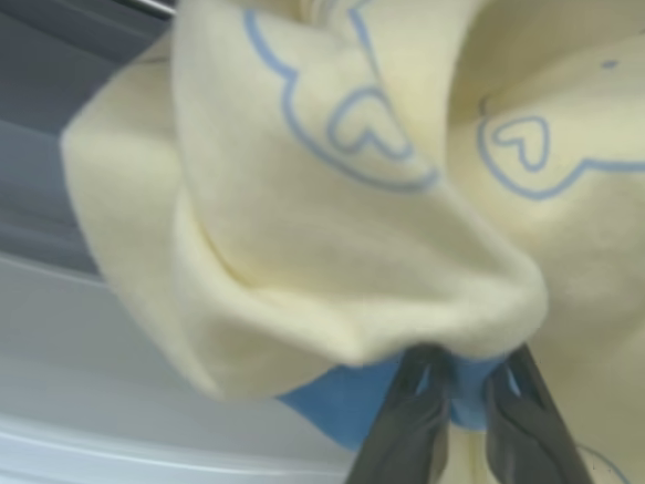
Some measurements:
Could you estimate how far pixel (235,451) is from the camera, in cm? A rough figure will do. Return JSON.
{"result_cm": 16}

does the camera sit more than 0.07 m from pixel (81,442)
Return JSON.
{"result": true}

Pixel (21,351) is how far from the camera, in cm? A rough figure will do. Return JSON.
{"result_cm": 14}

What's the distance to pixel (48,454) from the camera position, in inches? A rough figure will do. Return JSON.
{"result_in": 6}

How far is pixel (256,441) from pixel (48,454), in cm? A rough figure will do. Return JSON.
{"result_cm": 5}

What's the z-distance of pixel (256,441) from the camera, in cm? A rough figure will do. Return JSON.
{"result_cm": 15}

